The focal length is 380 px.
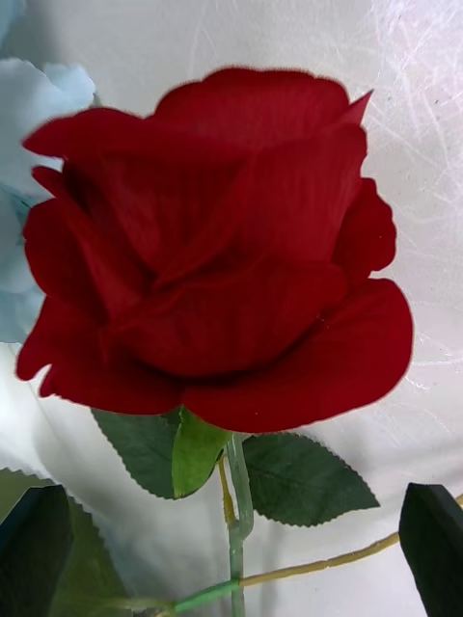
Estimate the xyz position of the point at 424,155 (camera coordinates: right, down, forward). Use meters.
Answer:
(0.056, -0.043, 0.106)

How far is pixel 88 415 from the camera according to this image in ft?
0.542

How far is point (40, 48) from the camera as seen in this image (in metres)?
0.123

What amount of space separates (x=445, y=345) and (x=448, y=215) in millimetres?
41

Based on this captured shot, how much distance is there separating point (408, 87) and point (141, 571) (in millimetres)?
230

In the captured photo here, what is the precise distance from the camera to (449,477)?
133 mm

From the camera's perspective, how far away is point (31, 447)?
18.1 centimetres

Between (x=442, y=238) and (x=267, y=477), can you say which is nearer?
(x=442, y=238)

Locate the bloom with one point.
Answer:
(217, 259)

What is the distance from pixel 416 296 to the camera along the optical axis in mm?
117

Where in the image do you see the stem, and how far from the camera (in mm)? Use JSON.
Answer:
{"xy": [237, 521], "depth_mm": 162}

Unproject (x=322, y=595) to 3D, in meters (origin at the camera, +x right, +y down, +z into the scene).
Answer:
(0.042, 0.125, 0.164)

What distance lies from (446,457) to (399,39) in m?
0.131

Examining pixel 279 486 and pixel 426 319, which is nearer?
pixel 426 319

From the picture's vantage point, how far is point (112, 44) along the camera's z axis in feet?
0.385

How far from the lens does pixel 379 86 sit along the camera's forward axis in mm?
103

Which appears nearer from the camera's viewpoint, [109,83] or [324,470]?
[109,83]

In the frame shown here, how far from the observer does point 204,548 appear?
0.567 ft

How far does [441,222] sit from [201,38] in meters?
0.089
